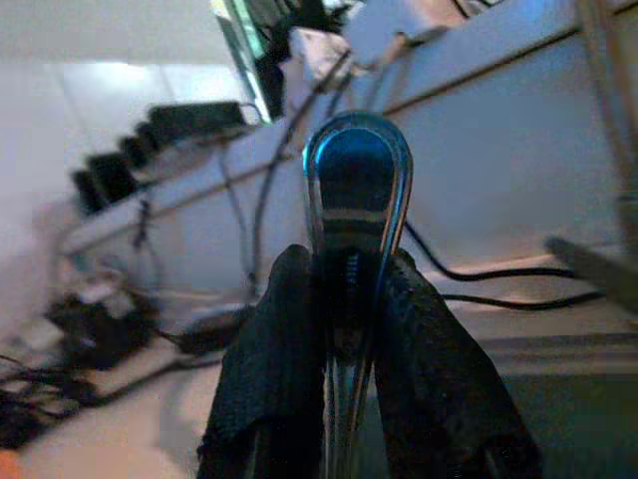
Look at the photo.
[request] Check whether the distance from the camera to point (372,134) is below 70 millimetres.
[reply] No.
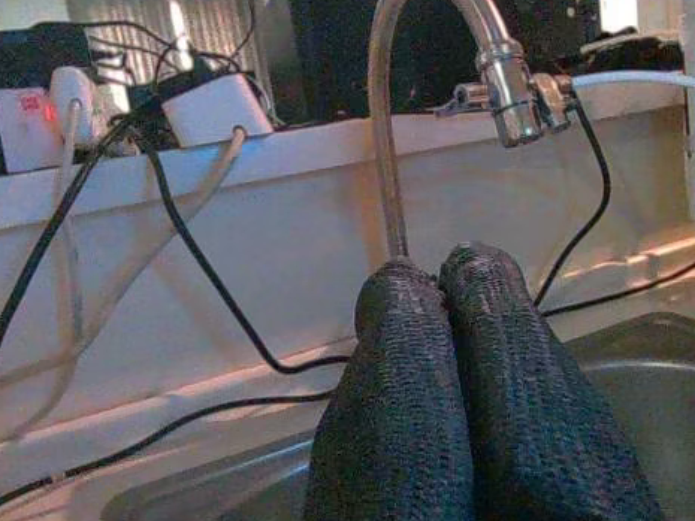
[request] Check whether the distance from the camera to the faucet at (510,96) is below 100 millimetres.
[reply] No.
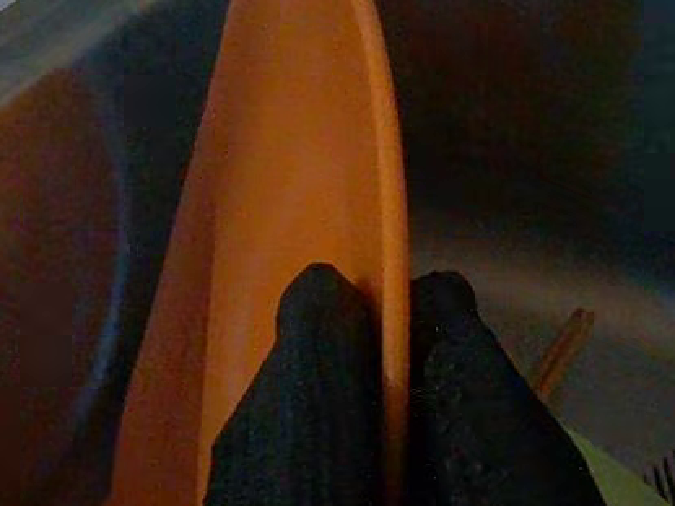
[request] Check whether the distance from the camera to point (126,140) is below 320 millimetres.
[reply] Yes.
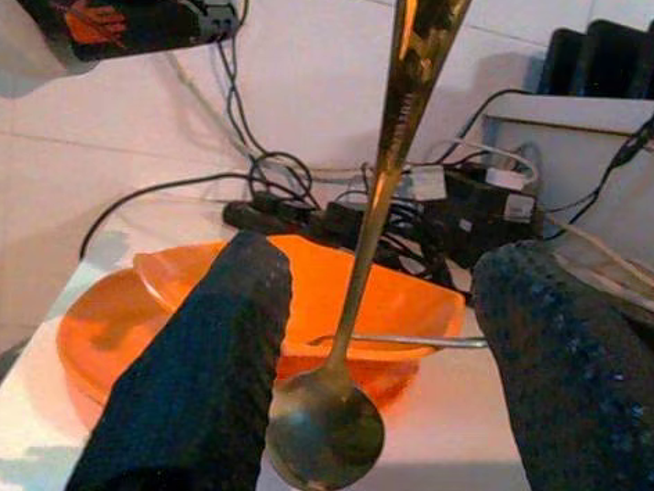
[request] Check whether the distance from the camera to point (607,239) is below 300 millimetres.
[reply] No.
